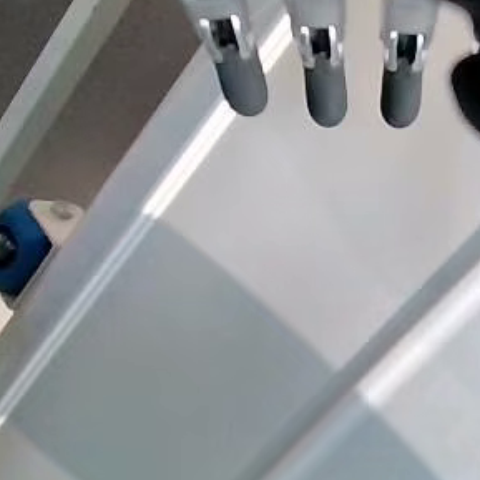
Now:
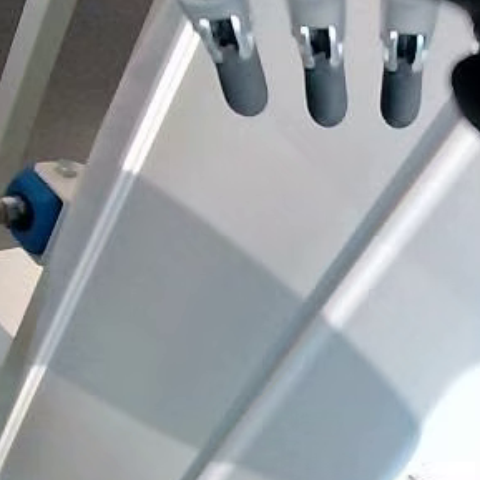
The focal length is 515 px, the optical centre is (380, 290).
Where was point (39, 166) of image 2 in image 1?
[33, 204]
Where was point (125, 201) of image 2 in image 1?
[130, 252]
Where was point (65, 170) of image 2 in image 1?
[61, 211]
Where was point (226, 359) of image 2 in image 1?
[217, 442]
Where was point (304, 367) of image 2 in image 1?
[309, 463]
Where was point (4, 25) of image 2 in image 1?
[20, 59]
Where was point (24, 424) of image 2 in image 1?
out of view
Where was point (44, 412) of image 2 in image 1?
out of view
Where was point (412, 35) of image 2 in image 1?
on the gripper
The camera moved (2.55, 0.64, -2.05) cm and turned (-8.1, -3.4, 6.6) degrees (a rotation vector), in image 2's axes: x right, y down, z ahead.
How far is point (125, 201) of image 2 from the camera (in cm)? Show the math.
In image 1: (130, 252)
Lens distortion: small
Corrected for the turn = (130, 252) rotated by (8.1, 3.4, -6.6) degrees = (156, 207)
Disparity in x = 156 - 125 = 31 px
Pixels from centre = 156 - 380 = -224 px
Depth = (focal length * move right - pixels from centre * move ahead) / disparity = (515 * 2.55 - (-224) * (-2.05)) / 31 = (1313.25 - 459.2) / 31 = 854.05 / 31 = 27.5 cm
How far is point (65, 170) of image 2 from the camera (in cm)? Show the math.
In image 1: (61, 211)
Lens distortion: small
Corrected for the turn = (61, 211) rotated by (8.1, 3.4, -6.6) degrees = (83, 174)
Disparity in x = 83 - 65 = 18 px
Pixels from centre = 83 - 380 = -297 px
Depth = (focal length * move right - pixels from centre * move ahead) / disparity = (515 * 2.55 - (-297) * (-2.05)) / 18 = (1313.25 - 608.85) / 18 = 704.4 / 18 = 39.1 cm
